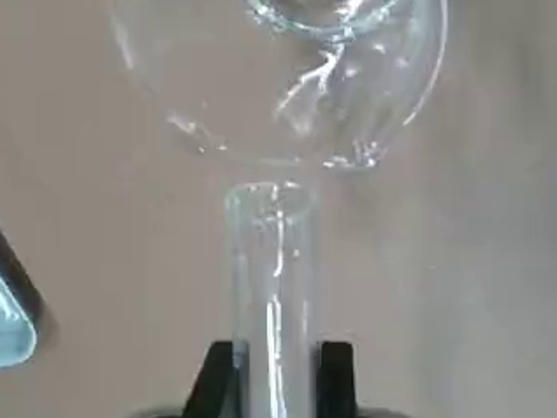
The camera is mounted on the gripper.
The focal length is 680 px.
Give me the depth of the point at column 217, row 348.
The depth is 5.8 in.
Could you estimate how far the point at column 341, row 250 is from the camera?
Estimated at 12.2 in.
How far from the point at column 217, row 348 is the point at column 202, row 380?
About 0.5 in.
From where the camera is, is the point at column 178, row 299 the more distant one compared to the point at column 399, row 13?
Yes.
